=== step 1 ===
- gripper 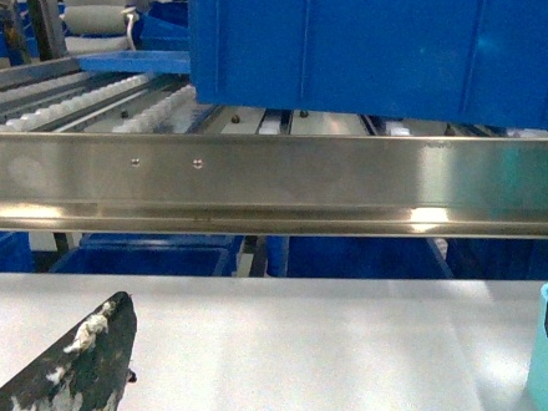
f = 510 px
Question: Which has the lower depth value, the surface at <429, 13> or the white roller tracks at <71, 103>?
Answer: It's the surface at <429, 13>.

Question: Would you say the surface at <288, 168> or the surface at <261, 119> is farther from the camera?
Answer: It would be the surface at <261, 119>.

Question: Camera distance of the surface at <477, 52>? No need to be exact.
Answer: Its depth is about 549 mm.

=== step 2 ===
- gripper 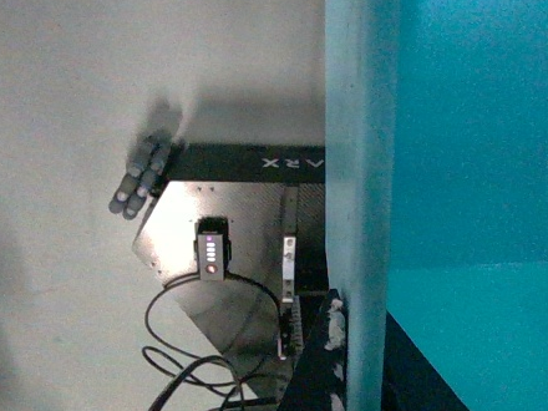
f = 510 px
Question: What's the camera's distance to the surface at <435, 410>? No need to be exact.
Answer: I'd say 66 mm.

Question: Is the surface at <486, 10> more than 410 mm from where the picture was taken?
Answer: no

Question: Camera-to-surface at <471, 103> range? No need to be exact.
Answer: Roughly 175 mm from the viewpoint.

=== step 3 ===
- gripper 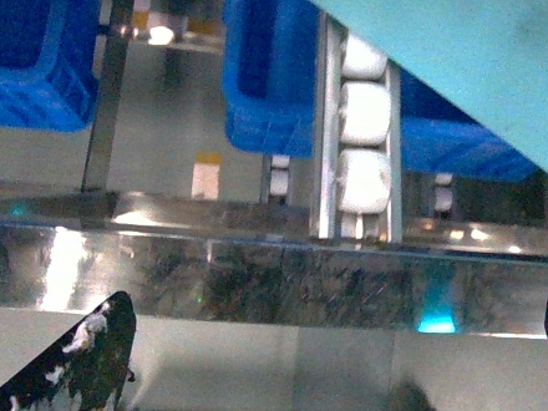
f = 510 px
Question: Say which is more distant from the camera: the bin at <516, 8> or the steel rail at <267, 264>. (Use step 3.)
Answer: The steel rail is the more distant one.

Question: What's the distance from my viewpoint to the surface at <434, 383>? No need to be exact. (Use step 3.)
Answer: Approximately 889 mm.

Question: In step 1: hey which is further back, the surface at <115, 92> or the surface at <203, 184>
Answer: It's the surface at <115, 92>.

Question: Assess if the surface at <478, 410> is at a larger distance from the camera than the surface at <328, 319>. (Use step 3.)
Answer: yes

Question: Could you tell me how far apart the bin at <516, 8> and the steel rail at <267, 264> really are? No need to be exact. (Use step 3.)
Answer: Straight line: 142 mm.

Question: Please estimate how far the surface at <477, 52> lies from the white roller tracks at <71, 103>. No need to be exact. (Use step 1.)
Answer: The distance is about 613 mm.

